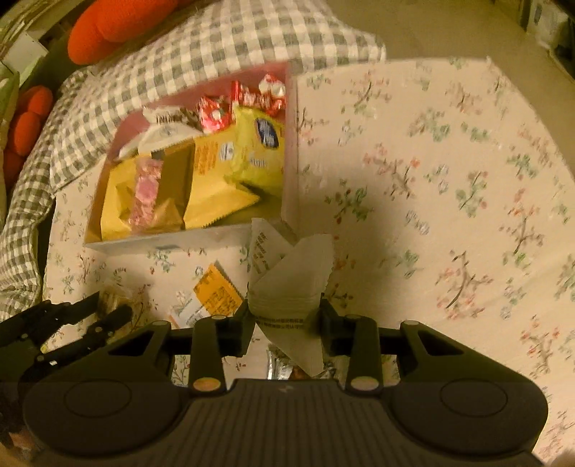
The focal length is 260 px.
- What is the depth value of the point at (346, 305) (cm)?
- Estimated at 19.9 cm.
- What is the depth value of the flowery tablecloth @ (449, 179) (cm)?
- Estimated at 20.5 cm.
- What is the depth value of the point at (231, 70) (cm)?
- Estimated at 27.9 cm.
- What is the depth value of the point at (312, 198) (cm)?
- Estimated at 23.2 cm.
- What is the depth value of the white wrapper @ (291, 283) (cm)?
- Estimated at 12.1 cm.
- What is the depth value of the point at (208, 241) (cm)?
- Estimated at 22.5 cm.
